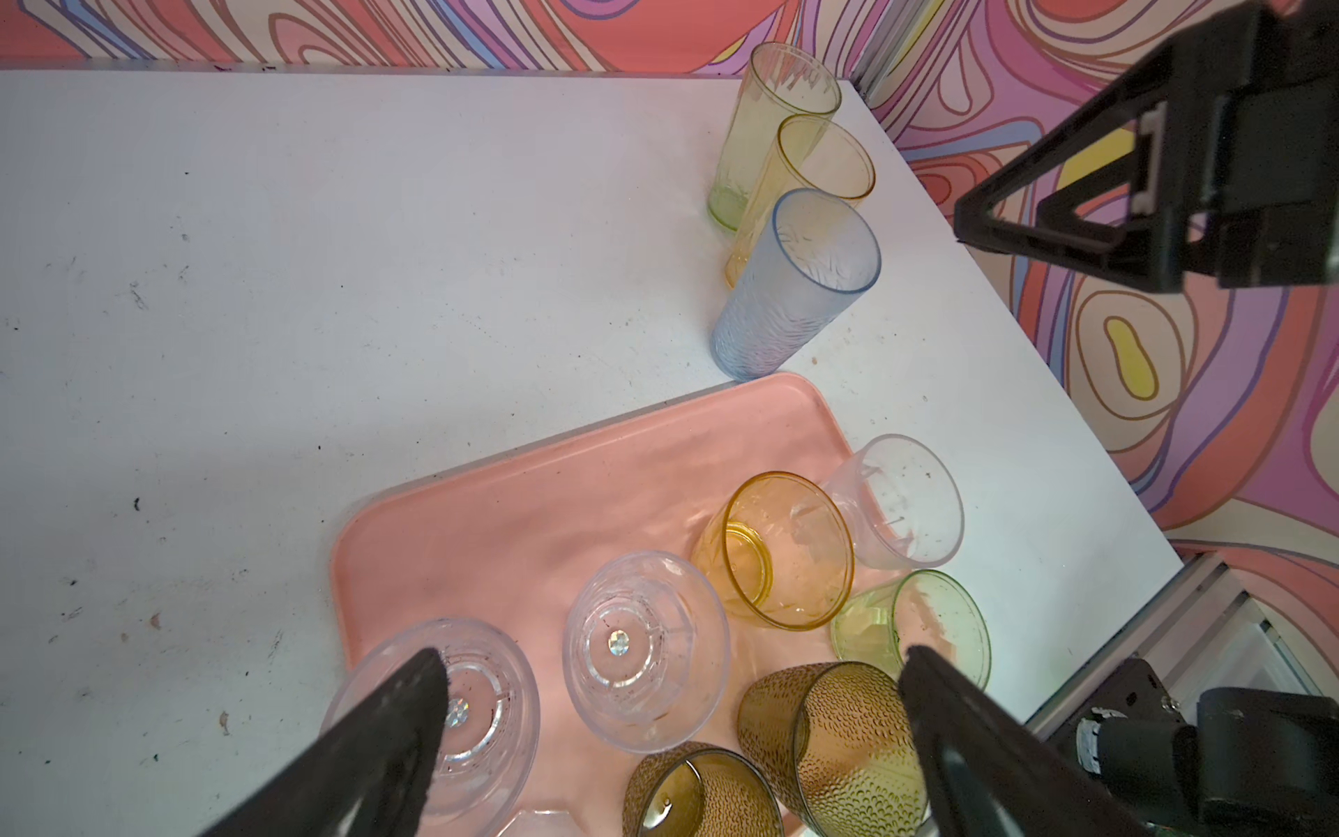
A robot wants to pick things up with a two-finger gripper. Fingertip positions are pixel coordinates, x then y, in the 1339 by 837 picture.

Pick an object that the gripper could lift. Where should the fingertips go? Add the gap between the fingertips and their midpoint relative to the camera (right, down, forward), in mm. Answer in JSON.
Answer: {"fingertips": [[588, 778], [601, 663]], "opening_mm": 45, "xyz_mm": [-38, 142, 231]}

